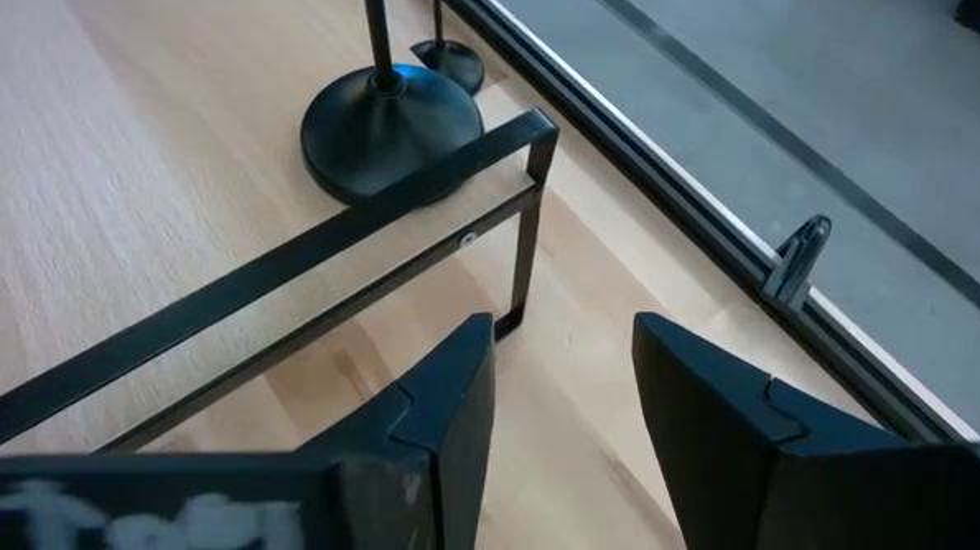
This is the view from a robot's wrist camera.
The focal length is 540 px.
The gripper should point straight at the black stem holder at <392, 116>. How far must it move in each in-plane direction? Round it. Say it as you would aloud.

Six centimetres left, three centimetres up

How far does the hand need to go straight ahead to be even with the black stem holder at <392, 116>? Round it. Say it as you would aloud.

Ten centimetres

